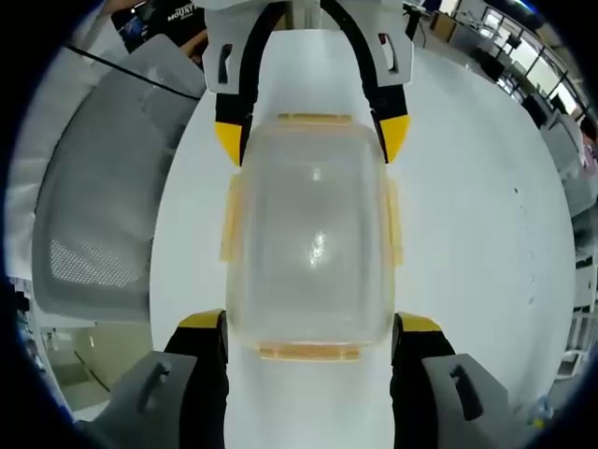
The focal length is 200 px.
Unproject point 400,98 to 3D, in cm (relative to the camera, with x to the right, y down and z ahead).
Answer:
(5.5, -7.6, 8.9)

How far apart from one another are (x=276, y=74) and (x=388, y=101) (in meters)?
0.287

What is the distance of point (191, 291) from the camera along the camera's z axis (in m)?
0.184

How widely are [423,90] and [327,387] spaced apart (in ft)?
1.621

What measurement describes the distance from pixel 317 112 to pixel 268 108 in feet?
0.234

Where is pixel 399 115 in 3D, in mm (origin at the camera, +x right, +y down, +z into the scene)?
(57, -69, 98)

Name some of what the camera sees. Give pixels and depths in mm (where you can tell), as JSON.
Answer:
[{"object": "chair", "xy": [92, 187]}, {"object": "end latch", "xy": [308, 352], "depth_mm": 104}, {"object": "container", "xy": [310, 253], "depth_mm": 169}]

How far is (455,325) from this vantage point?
6.55 inches

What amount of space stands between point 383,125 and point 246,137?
95mm

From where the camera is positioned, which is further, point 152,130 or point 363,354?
point 152,130

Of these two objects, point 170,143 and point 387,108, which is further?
point 170,143

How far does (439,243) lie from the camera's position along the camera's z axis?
0.630ft

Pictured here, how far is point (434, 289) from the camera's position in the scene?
0.180 meters

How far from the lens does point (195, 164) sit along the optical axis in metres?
0.225

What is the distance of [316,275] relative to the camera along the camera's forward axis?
0.165m

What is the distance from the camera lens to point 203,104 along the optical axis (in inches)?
10.22

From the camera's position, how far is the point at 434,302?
0.176 meters

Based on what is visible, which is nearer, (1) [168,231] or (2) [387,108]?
(2) [387,108]
